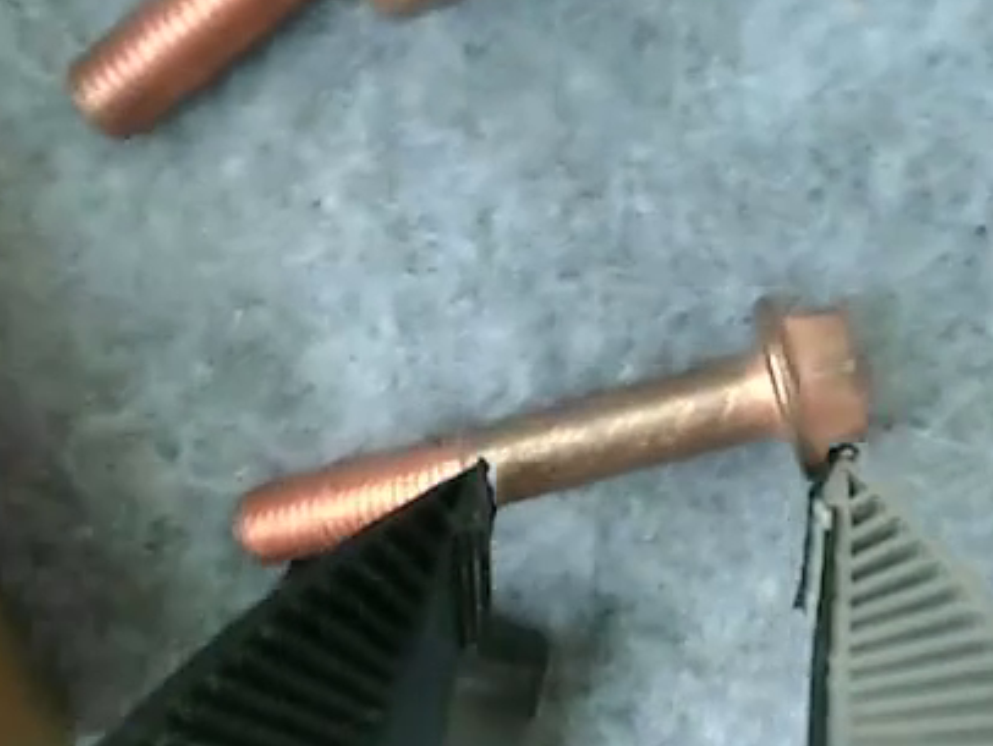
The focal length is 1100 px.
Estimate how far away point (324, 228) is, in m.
0.123
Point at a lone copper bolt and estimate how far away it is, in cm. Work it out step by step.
Pixel: (556, 436)
Opposite edges: (314, 469), (865, 369)
Apparent span = sqrt((865 - 314)^2 + (469 - 369)^2) = 560 px
True span ≈ 6.6 cm
Distance from the camera = focal length * true span / apparent span = 1100 * 6.6 / 560 = 13.0 cm
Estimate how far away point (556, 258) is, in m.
0.126
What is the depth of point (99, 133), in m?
0.119
